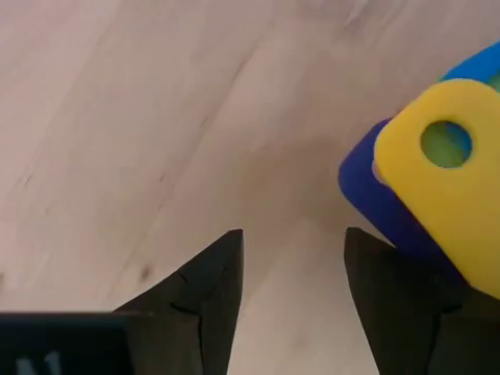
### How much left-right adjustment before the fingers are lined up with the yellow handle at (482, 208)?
3.1 cm to the right.

